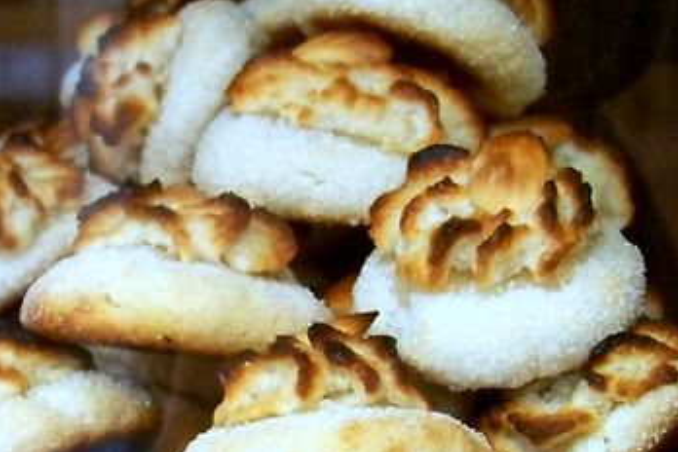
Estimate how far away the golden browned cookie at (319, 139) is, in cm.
51.1
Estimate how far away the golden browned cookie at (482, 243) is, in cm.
47.6
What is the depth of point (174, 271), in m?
0.495
